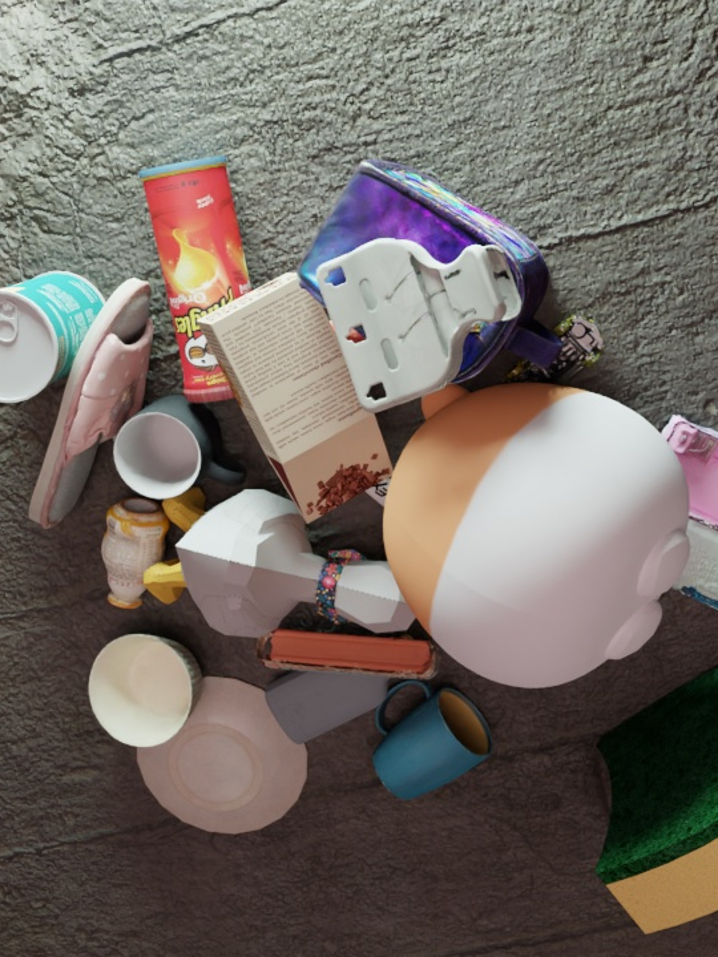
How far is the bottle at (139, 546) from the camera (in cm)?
123.3
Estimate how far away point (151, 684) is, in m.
1.230
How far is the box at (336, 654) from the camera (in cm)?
120.5
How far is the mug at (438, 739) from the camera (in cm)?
124.9
